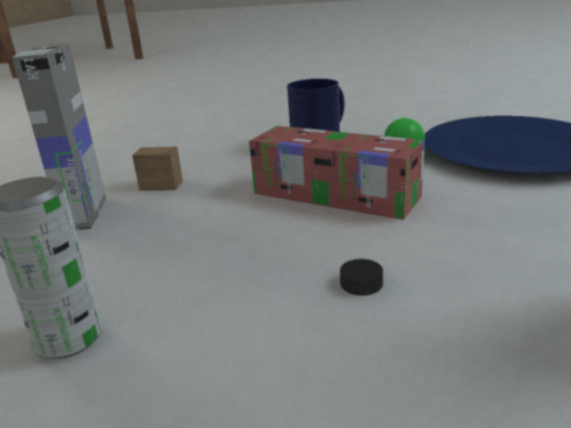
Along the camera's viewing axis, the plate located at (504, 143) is 767 mm out.
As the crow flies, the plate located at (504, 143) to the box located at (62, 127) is 595 mm.
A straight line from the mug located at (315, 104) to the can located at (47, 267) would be 477 mm long.
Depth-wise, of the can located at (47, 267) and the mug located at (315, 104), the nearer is the can.
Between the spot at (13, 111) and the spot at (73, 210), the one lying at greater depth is the spot at (13, 111).
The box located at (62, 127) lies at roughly 558 mm from the camera.
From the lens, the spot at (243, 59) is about 1615 mm away.
